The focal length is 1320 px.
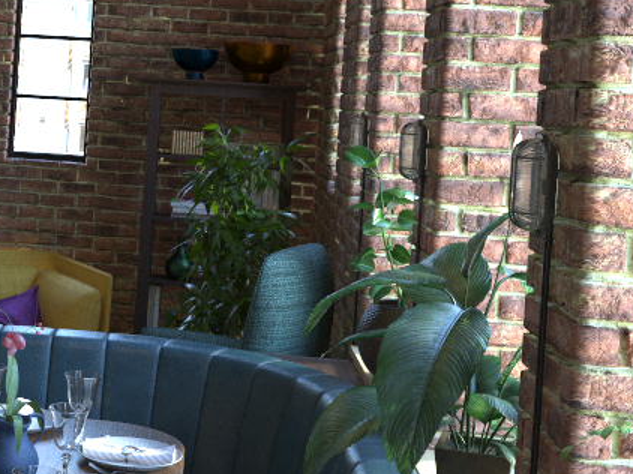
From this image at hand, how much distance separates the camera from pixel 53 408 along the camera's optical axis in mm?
3115

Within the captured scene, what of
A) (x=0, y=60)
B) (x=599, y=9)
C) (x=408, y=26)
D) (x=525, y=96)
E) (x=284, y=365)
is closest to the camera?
(x=599, y=9)

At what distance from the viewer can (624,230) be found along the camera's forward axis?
6.40 feet

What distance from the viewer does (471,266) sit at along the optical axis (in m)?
2.56

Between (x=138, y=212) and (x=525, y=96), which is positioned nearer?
(x=525, y=96)

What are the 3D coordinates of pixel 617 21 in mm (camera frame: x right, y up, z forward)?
(409, 300, 1907)

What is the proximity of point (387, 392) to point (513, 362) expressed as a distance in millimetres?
338

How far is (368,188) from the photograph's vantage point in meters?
4.41

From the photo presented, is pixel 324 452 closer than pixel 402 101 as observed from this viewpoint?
Yes

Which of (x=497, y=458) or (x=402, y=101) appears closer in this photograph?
(x=497, y=458)

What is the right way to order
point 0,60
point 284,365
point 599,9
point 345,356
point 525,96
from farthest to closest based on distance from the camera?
point 0,60 > point 345,356 > point 284,365 > point 525,96 > point 599,9

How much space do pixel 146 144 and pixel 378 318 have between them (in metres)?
3.02

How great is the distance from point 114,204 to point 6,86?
2.67 feet

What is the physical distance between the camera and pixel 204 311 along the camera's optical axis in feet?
17.9

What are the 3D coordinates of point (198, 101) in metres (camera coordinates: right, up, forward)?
(-0.58, 0.67, 6.60)

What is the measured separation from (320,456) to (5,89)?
4477mm

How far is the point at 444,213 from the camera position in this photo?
3.15 metres

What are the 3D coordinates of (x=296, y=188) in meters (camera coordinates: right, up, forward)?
(-0.10, 0.24, 6.67)

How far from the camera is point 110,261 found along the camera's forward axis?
21.8 ft

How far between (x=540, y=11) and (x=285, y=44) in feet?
11.7

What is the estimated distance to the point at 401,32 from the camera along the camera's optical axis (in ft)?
14.2

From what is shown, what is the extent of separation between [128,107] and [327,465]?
3606mm

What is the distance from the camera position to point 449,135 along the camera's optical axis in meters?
3.13
